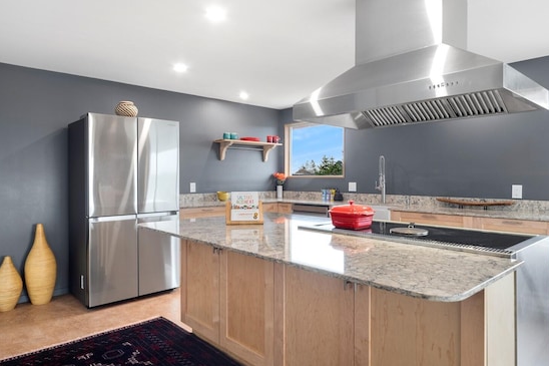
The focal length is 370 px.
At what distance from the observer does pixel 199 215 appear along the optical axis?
4519 mm

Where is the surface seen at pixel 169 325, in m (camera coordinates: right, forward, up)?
(-0.87, 3.10, -1.18)

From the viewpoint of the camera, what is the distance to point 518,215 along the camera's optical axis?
3140 millimetres

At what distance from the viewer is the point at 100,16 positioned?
256cm

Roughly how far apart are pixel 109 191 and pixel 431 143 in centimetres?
340

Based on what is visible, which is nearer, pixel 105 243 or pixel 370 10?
pixel 370 10

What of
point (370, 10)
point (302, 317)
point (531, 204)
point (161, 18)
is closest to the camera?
point (302, 317)

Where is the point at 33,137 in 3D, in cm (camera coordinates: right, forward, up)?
(-241, 371, 45)

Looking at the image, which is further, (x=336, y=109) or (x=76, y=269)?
(x=76, y=269)

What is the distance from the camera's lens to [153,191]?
3.88 m

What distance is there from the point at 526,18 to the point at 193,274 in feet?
9.60

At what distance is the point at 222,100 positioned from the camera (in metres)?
5.28

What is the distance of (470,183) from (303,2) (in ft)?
8.46

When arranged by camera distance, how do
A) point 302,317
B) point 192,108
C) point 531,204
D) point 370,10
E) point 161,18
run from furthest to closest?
point 192,108
point 531,204
point 161,18
point 370,10
point 302,317

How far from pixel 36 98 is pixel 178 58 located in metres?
1.56

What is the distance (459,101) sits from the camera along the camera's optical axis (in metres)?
1.99

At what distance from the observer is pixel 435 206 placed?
4.04 meters

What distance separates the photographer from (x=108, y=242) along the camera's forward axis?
3.58 m

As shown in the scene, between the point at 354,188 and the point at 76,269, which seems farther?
the point at 354,188

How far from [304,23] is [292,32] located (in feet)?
0.60

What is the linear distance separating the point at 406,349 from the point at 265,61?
9.21 ft

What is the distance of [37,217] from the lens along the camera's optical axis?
3.73 m

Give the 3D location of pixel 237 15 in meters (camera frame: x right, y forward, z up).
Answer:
(-0.25, 2.55, 1.15)
